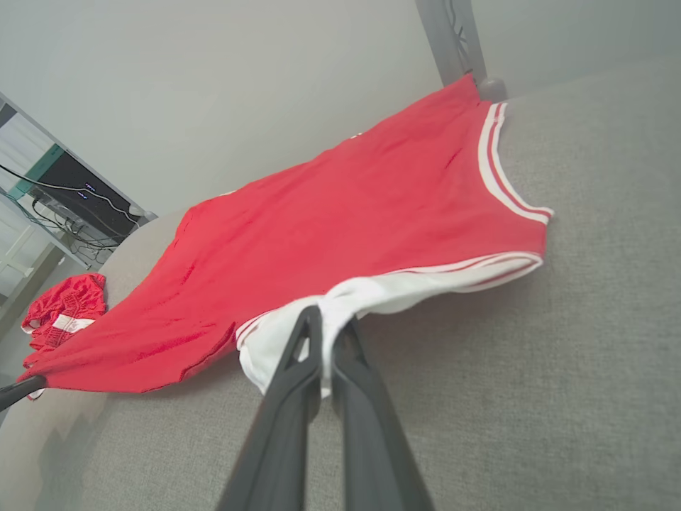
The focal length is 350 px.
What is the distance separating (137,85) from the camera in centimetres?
69.0

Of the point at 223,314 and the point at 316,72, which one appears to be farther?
the point at 316,72

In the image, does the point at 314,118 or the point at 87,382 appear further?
the point at 314,118

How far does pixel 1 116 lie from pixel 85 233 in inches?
27.62

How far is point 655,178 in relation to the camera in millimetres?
213

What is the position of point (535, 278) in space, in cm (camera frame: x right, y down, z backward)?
(10.9, 1.3, -20.2)

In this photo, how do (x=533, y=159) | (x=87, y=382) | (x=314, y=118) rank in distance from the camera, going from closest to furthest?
(x=533, y=159) < (x=87, y=382) < (x=314, y=118)

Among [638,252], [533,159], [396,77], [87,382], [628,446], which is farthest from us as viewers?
[396,77]

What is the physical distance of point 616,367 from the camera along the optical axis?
16.1 cm

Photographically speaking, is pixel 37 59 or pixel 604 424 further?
pixel 37 59

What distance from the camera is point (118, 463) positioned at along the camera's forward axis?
10.39 inches

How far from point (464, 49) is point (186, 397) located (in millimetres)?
592

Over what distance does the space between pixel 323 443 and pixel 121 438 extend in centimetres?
20.3

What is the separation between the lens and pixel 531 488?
0.146 meters

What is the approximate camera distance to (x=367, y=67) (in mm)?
581

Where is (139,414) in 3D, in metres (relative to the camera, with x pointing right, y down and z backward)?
(-0.170, 0.135, -0.283)

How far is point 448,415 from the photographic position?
177mm

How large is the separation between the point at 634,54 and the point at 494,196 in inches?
17.48

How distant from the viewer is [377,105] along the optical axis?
632mm

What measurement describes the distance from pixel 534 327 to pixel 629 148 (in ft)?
0.491

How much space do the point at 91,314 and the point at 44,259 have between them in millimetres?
2158

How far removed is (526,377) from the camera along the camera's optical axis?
173mm

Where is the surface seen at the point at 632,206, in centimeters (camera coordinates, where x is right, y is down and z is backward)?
(16.9, -2.9, -20.6)
